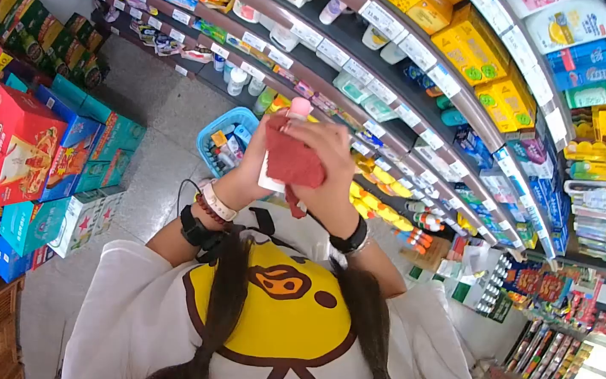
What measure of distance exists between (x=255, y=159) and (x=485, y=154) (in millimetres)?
758

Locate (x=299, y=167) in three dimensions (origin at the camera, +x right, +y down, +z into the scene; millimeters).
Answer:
(-4, -23, 274)

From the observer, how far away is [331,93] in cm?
82.8

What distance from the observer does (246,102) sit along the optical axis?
1.325 metres

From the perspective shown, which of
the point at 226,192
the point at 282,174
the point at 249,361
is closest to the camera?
the point at 249,361

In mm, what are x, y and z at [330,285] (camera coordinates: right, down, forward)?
(32, 111, 289)

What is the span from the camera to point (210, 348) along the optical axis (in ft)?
0.592

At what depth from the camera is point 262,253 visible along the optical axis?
0.350 meters

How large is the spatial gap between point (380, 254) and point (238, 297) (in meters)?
0.254

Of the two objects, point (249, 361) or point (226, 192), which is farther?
point (226, 192)

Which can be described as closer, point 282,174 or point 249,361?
point 249,361

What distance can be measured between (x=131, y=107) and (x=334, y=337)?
1.524 metres

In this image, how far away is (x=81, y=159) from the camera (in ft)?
2.252

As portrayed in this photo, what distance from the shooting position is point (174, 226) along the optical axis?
1.134 ft

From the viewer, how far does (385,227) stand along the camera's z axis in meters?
1.837

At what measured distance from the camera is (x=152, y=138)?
50.61 inches

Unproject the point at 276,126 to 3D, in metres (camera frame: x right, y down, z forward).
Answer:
(-0.031, -0.072, 0.294)

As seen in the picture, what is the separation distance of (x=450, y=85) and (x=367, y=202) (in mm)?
1153

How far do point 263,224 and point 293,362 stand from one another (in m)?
0.340

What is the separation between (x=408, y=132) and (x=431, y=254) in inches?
41.81

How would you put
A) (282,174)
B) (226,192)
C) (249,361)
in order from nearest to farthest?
(249,361) → (282,174) → (226,192)

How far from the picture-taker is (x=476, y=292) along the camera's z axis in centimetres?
127.6
